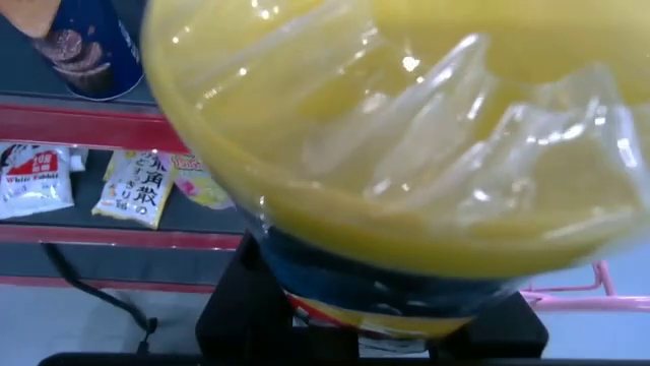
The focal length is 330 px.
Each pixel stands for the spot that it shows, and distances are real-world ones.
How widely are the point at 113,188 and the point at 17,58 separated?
0.413m

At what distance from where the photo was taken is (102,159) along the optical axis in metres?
0.708

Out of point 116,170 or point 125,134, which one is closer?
point 125,134

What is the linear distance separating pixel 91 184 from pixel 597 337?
1.652 m

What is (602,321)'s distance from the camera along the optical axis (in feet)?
3.954

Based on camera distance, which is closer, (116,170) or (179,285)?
(116,170)

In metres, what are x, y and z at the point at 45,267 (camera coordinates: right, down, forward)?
(-0.832, 0.247, 0.999)

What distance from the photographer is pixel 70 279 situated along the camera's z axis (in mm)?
996

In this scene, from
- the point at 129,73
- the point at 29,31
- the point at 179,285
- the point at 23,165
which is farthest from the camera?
the point at 179,285

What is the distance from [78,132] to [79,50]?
0.096m

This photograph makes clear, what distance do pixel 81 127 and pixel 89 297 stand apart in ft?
3.254

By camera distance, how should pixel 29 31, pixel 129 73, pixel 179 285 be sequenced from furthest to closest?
pixel 179 285
pixel 129 73
pixel 29 31

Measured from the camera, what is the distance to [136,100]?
29.0 centimetres

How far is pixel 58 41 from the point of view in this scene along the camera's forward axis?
8.93 inches

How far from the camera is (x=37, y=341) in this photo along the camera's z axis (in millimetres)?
1003

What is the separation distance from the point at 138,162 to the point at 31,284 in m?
0.667

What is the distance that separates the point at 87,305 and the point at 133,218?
61.2 centimetres

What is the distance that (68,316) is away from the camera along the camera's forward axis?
1.026 m

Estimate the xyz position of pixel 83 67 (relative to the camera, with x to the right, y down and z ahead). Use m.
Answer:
(-0.180, -0.089, 0.250)

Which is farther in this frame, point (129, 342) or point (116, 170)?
point (129, 342)

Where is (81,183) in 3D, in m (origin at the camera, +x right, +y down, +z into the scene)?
(-0.497, -0.004, 0.685)

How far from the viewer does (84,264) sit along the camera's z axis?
100.9cm

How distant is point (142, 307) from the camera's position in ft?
3.428
